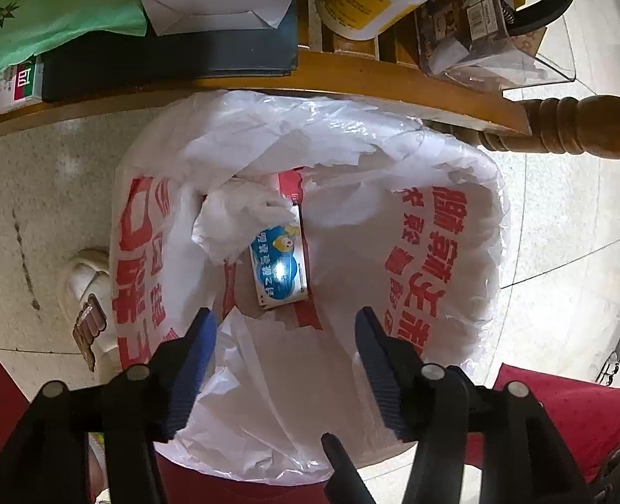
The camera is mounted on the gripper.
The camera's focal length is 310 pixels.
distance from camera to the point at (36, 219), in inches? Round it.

10 in

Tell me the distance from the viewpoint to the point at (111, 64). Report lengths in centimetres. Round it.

11 cm

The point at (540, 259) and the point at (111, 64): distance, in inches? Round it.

30 in

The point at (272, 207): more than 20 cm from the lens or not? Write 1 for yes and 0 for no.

1

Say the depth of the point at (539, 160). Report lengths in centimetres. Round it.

47 cm

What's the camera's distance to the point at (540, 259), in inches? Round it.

22 in

